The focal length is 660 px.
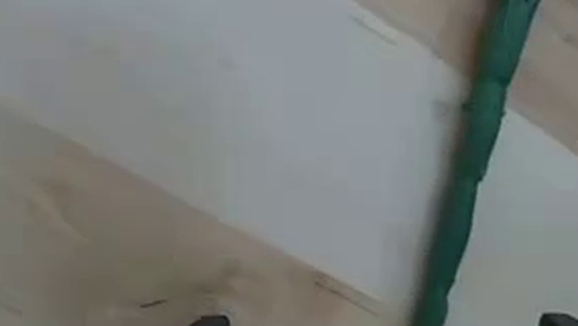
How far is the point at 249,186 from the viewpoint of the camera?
0.110 meters

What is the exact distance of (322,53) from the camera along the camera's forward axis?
0.114 metres

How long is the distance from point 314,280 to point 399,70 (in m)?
0.040

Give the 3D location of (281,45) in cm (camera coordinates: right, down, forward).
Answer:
(-0.1, -1.9, 11.2)

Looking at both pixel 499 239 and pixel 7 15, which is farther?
pixel 499 239

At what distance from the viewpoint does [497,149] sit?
122 mm

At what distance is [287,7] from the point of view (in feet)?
0.368

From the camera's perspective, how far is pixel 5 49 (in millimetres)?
101

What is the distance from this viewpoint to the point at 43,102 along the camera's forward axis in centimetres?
10.2

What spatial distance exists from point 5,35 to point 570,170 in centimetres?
10.2

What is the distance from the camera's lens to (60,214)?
102 millimetres

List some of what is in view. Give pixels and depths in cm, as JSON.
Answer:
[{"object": "green stem", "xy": [467, 188], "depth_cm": 12.0}]

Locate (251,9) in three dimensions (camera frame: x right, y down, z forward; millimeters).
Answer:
(-6, -25, 110)

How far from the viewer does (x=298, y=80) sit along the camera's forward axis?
0.368 ft

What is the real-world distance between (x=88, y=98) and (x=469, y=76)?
6.6 centimetres

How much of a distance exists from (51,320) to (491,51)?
0.088m
